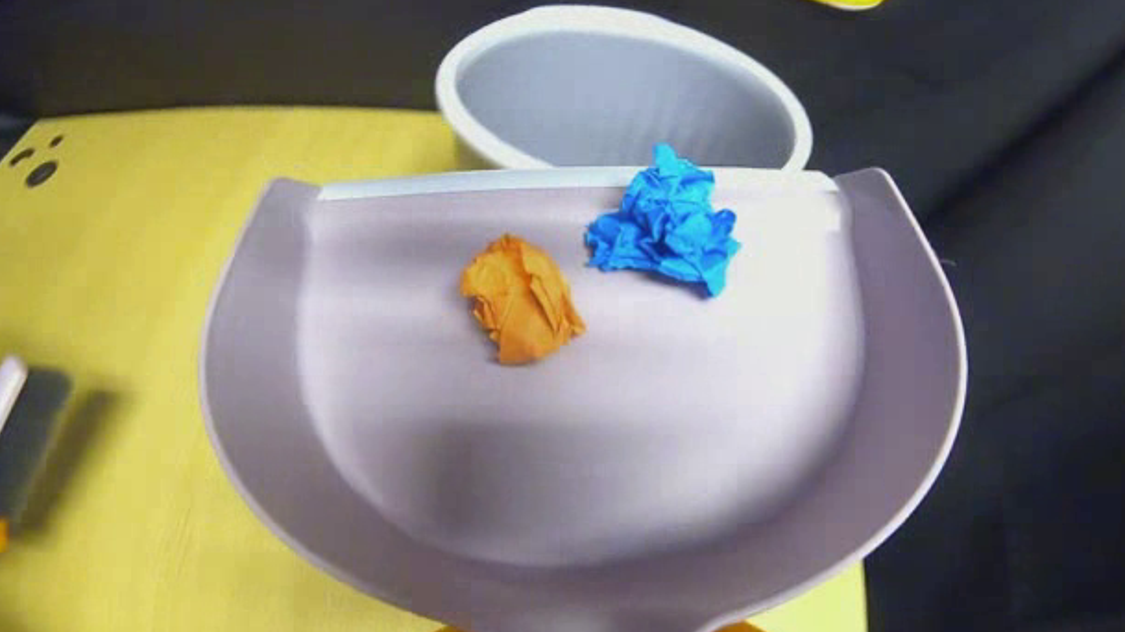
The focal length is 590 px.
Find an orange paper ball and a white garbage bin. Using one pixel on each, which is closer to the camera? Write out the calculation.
Orange paper ball: at (521, 298), depth ~ 17.7 cm
White garbage bin: at (617, 91), depth ~ 42.4 cm
Compare the depths: 17.7 < 42.4
Answer: orange paper ball
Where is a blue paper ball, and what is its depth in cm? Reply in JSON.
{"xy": [667, 224], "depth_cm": 17.6}
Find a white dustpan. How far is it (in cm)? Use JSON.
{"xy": [590, 442], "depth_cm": 16.7}
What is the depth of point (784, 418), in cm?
16.7
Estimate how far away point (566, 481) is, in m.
0.162
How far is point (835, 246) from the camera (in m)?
0.185
